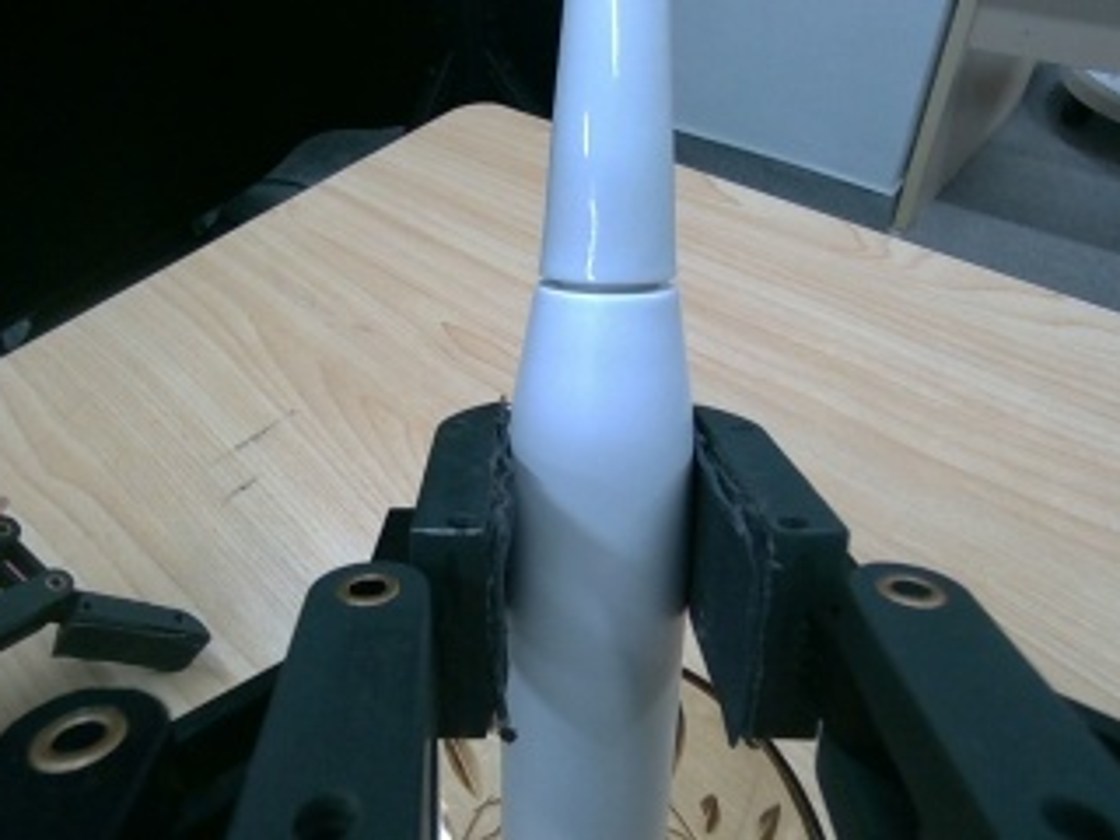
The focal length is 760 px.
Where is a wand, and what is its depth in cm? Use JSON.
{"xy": [600, 435], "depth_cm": 8.4}
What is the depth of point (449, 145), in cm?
47.5
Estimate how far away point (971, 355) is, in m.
0.32
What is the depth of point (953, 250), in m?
1.27
